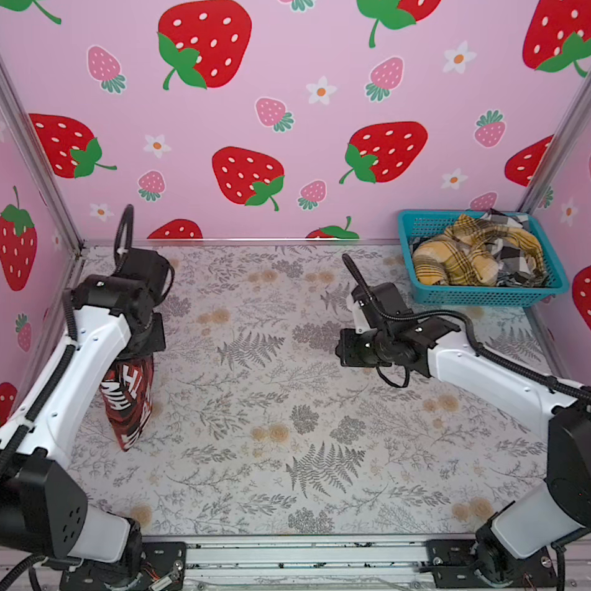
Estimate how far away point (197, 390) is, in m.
0.97
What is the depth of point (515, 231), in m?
1.11
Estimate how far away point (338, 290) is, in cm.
113.3
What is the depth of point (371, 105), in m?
0.97
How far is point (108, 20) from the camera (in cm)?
84.5
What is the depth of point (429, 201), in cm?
118.2
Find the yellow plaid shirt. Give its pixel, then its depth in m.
(470, 253), 1.076 m
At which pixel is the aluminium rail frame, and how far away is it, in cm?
(373, 582), 74.2 cm
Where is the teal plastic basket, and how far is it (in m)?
(452, 254), 1.061 m
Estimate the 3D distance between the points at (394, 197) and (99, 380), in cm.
88.5
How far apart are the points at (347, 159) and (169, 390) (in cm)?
66.8
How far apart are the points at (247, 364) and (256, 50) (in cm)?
64.4
